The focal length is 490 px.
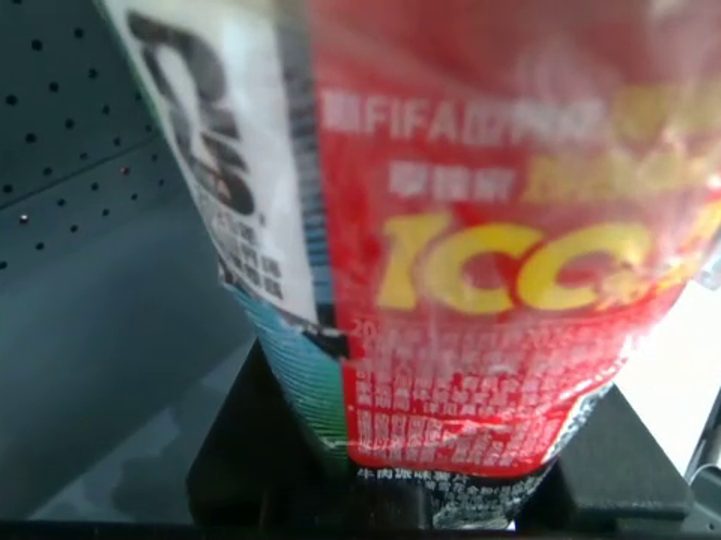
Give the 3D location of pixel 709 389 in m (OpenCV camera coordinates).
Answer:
(0.363, 0.124, 0.498)

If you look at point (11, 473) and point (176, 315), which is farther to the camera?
point (176, 315)

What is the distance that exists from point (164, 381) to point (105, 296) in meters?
0.080

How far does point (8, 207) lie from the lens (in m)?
0.310

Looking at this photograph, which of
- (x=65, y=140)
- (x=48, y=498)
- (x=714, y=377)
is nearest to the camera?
(x=48, y=498)

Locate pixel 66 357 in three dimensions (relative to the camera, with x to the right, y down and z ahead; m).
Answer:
(-0.180, 0.054, 0.301)

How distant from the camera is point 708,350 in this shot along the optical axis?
1.745ft

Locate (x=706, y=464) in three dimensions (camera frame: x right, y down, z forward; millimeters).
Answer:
(303, 170, 419)

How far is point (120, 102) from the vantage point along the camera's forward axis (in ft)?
1.097

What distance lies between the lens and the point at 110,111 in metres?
0.332

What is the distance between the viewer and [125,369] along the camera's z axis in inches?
11.91

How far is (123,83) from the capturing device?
1.077ft

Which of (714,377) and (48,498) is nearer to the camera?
(48,498)

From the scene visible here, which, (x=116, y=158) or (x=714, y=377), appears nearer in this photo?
(x=116, y=158)

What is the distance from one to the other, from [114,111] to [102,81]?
0.071ft

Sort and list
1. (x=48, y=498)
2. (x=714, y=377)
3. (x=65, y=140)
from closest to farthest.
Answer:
(x=48, y=498)
(x=65, y=140)
(x=714, y=377)

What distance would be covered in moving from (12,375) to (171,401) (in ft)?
0.309

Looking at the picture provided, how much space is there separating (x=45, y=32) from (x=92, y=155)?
3.16 inches

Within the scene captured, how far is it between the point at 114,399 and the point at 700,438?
1.675 feet

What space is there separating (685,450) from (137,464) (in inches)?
19.05

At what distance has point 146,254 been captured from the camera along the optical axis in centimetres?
36.3

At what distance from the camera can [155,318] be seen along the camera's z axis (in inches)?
12.95

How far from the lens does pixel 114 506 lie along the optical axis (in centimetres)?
25.2
